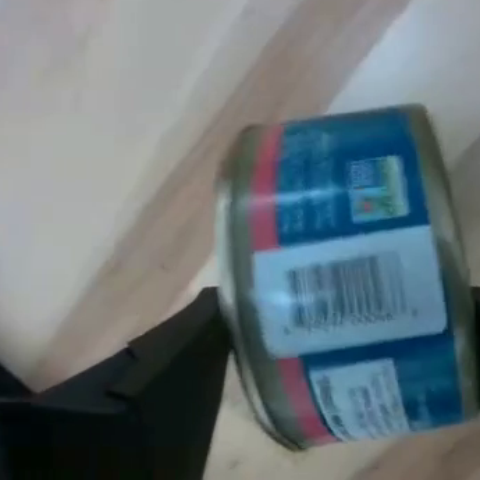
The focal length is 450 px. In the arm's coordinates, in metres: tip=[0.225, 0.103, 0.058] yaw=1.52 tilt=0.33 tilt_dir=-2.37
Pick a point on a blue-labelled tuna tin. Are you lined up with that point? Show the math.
Blue-labelled tuna tin: pixel (342, 270)
Going straight down, the gripper lands at: (343, 312)
Offset right in the image ≈ 0.004 m
Offset up in the image ≈ 0.016 m
Image right, in the arm's axes = (cos(yaw), sin(yaw)) = (cos(1.52), sin(1.52)) = (0.051, 0.999)
Image up, in the arm's axes = (-sin(yaw), cos(yaw)) = (-0.999, 0.051)
Move = offset right × image right + offset up × image up = 0.004 × (0.051, 0.999) + 0.016 × (-0.999, 0.051) = (-0.016, 0.005) m
Goal = tip + move = (0.225, 0.103) + (-0.016, 0.005) = (0.209, 0.108) m
Distance to move = √((-0.016)² + 0.005²) = 0.017 m
Lined up (within 0.02 m)? 0.017 < 0.02, so yes
